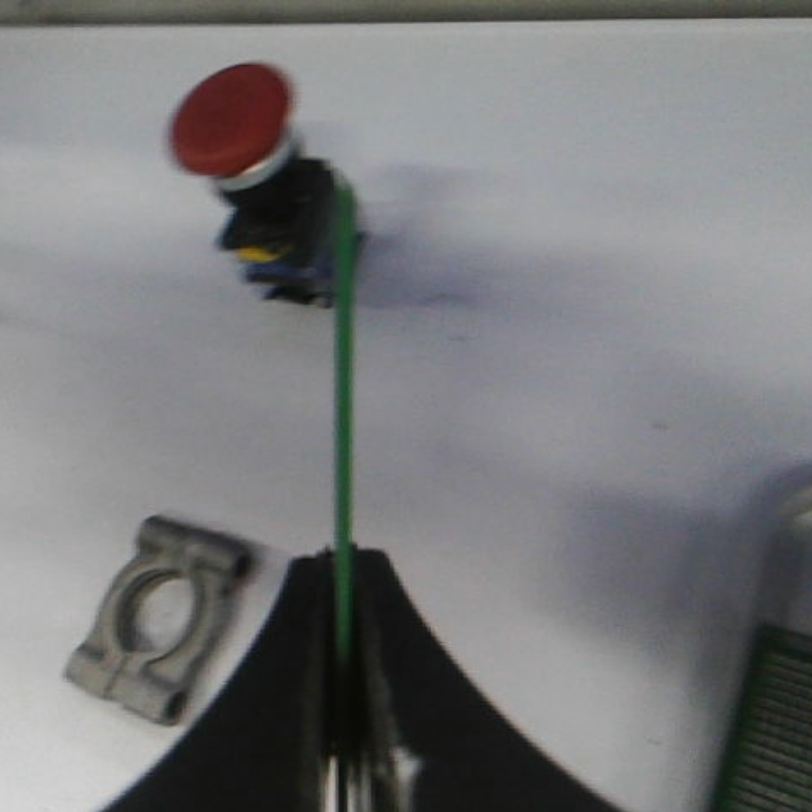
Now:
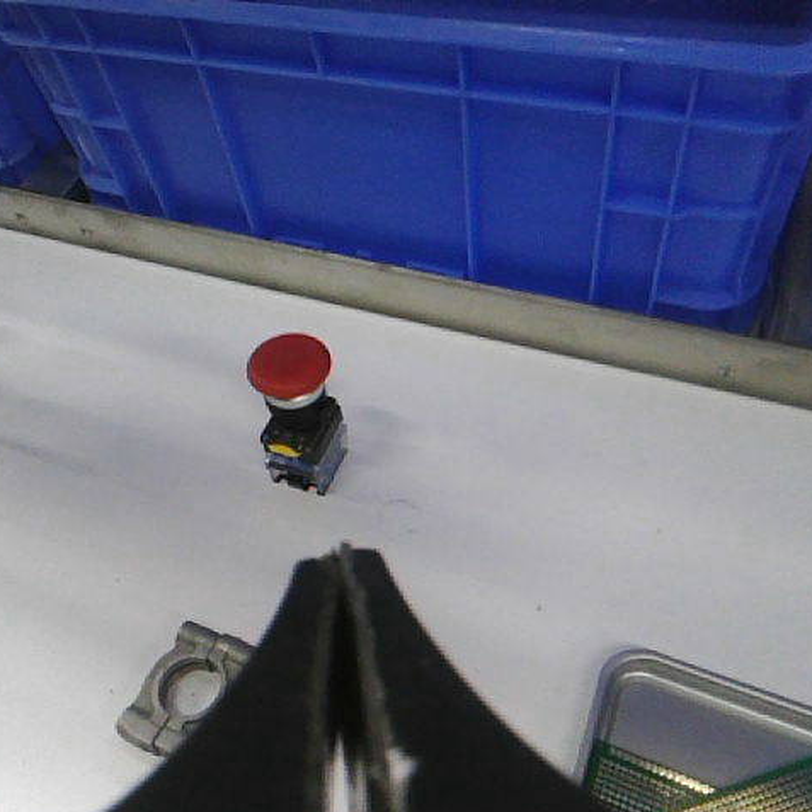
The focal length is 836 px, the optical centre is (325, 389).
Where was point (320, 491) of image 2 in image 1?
[326, 302]
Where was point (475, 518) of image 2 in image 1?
[553, 304]
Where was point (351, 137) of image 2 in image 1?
out of view
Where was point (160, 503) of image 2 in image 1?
[125, 356]
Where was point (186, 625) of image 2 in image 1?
[149, 523]
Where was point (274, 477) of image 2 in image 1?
[264, 294]
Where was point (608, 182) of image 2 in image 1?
out of view
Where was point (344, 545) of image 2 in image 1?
[365, 377]
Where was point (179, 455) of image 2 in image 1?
[144, 287]
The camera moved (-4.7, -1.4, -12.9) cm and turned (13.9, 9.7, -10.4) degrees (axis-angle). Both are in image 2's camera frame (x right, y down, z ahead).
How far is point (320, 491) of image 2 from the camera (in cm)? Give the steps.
Same point in image 1: (326, 302)
Lens distortion: small
With the camera's turn undone = (326, 302) rotated by (-13.9, -9.7, 10.4) degrees = (180, 494)
Parallax in x = 180 - 320 = -140 px
Pixels from centre = 180 - 325 = -145 px
Depth = (focal length * move right - pixels from centre * move ahead) / parallax = (836 * (-4.7) - (-145) * (-12.9)) / (-140) = (-3929.2 - 1870.5) / (-140) = -5799.7 / (-140) = 41.4 cm
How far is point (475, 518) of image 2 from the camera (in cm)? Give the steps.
Same point in image 1: (553, 304)
Lens distortion: small
With the camera's turn undone = (553, 304) rotated by (-13.9, -9.7, 10.4) degrees = (401, 536)
Parallax in x = 401 - 475 = -74 px
Pixels from centre = 401 - 325 = 76 px
Depth = (focal length * move right - pixels from centre * move ahead) / parallax = (836 * (-4.7) - 76 * (-12.9)) / (-74) = (-3929.2 - (-980.4)) / (-74) = -2948.8 / (-74) = 39.8 cm
